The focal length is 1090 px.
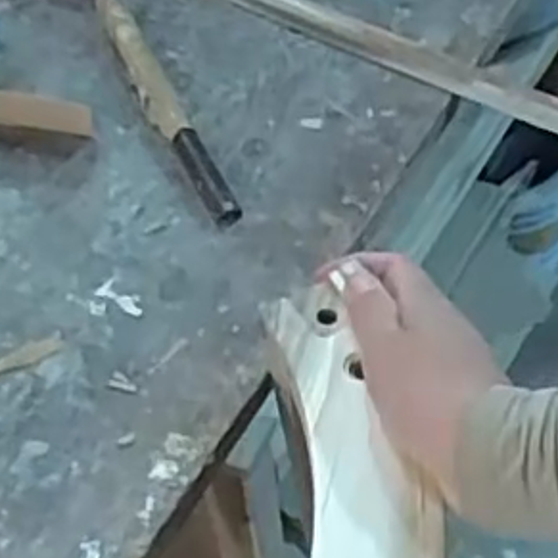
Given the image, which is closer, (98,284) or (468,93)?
(98,284)

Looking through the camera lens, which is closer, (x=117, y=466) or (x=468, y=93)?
(x=117, y=466)

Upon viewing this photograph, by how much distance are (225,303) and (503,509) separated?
0.196m

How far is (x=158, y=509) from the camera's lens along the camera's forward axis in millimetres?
470

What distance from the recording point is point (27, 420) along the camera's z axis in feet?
1.641

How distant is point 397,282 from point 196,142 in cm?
16.3

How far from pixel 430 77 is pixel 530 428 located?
289 mm

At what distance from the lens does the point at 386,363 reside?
16.44 inches

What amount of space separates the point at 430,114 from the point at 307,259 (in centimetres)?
11.1

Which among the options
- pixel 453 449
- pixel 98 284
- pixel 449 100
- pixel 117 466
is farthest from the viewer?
pixel 449 100

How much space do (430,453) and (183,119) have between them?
0.265 metres

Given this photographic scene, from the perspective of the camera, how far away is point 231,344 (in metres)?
0.516

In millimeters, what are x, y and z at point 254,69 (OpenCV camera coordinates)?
(-14, -117, 619)

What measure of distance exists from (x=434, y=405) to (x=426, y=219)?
60.9cm

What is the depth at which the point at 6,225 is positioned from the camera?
0.566 meters

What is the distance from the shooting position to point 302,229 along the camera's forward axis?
1.823ft

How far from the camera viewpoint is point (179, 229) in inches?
21.95

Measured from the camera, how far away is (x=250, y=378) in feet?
1.655

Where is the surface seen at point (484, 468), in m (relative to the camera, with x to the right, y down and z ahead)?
(0.072, 0.067, 0.379)

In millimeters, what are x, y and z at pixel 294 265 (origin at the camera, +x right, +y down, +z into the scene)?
(8, -7, 539)

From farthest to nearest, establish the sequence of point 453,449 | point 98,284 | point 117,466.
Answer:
point 98,284 > point 117,466 > point 453,449

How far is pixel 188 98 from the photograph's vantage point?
2.002 ft
